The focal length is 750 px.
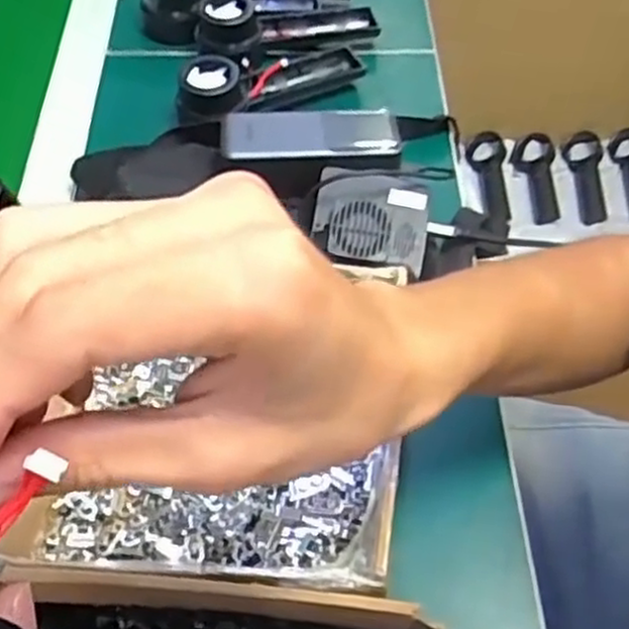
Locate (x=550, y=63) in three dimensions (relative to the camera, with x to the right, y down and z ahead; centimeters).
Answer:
(36.8, -39.0, 113.3)

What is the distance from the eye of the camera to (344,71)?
65.7 centimetres

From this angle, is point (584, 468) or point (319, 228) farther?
point (584, 468)

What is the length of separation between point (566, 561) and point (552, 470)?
0.244 ft

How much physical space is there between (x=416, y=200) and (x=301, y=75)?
204 mm

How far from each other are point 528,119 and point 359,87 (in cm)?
68.6

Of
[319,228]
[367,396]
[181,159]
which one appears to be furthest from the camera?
[181,159]

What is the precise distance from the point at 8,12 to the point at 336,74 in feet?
4.393

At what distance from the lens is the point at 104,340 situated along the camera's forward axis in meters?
0.146

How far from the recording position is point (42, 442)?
0.168m

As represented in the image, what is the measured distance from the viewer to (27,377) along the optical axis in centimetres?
14.6

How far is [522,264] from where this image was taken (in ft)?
1.075

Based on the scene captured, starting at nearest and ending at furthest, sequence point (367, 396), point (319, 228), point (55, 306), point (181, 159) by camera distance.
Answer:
point (55, 306), point (367, 396), point (319, 228), point (181, 159)

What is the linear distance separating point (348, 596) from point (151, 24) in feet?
1.833

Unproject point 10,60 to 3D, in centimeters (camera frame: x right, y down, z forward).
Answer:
(-70.4, -59.5, 182.1)

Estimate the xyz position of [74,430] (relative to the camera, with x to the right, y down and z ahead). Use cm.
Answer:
(-5.3, 2.6, 17.1)

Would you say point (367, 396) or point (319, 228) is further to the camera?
point (319, 228)

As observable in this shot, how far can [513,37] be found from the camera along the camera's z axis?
3.497 ft

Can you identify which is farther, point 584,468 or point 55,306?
point 584,468

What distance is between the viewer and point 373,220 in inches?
19.58

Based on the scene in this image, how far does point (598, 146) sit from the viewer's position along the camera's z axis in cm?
113.1

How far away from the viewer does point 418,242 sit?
0.504 m

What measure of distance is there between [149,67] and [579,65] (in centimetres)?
74.4
